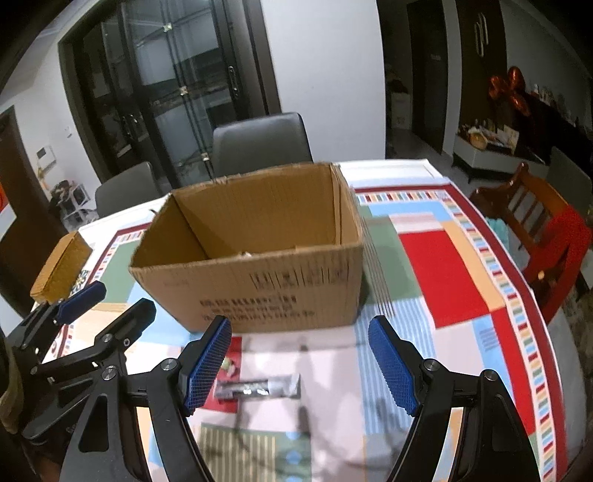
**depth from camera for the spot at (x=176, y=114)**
112.2 cm

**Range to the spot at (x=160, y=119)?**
112.9 cm

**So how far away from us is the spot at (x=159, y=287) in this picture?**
20.2 cm

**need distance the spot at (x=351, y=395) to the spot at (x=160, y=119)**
172.9 cm

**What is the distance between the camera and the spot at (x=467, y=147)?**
154.6 cm

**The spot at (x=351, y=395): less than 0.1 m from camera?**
nope

